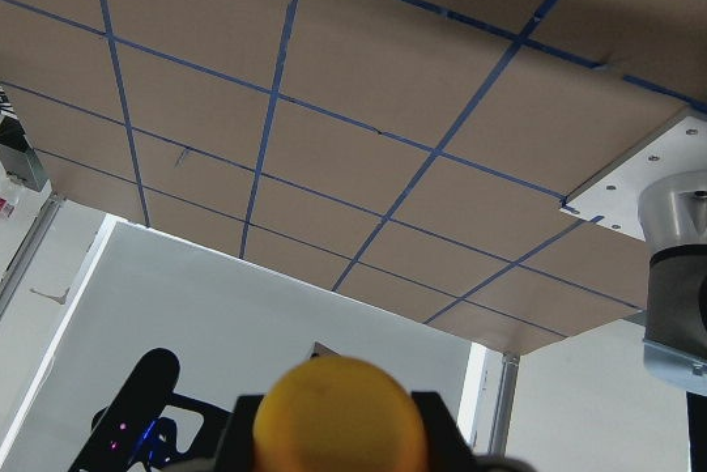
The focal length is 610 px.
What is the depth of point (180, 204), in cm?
130.0
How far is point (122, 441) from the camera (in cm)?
31.0
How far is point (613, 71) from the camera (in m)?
0.62
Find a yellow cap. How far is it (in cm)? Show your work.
Pixel: (339, 433)
Endpoints: (254, 440), (426, 440)
Span in the image = 426 − 254 = 172 px
Actual span ≈ 3.8 cm
Distance = focal length × actual span / span in the image = 610 × 3.8 / 172 = 13.5 cm
